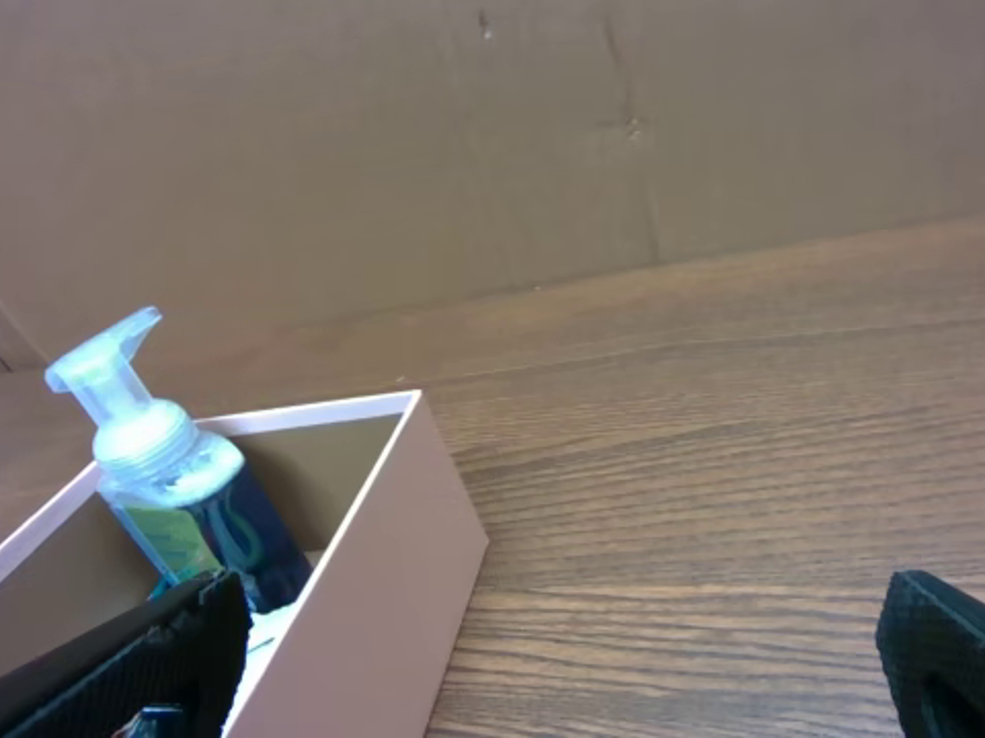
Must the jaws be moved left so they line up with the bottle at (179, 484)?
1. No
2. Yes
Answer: 2
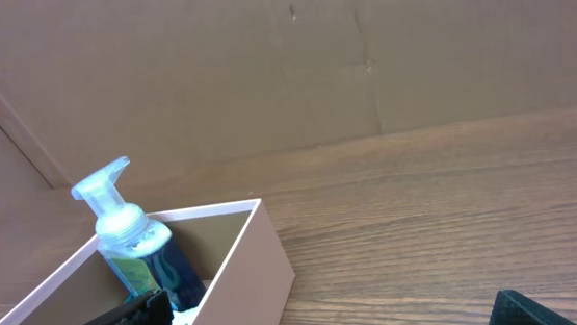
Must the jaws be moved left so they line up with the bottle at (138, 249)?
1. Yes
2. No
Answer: 1
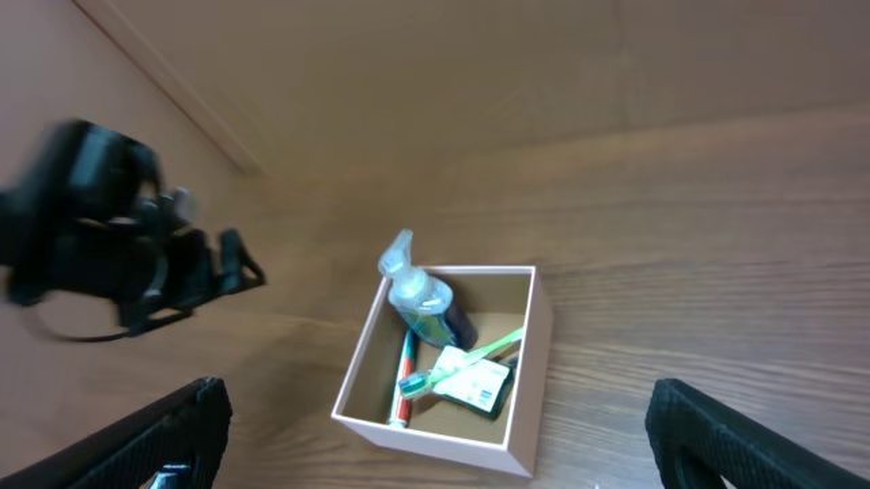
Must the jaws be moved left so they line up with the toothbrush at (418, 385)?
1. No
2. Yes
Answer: 2
